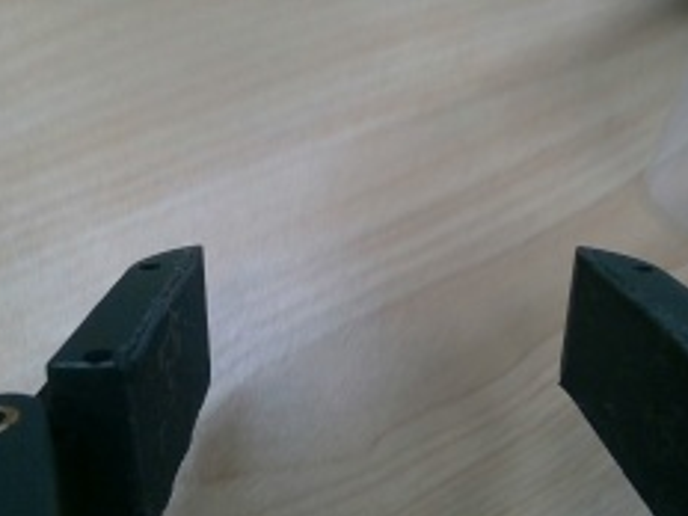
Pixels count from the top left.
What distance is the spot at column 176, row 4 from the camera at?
0.170 m

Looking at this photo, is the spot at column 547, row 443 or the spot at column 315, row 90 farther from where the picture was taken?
the spot at column 315, row 90

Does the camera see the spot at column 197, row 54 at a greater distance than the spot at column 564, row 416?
yep

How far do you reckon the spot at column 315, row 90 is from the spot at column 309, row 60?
0.010 m

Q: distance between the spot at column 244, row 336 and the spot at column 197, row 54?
0.078 m

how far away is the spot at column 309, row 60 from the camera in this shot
0.162 m

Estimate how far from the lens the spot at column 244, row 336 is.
0.122 m

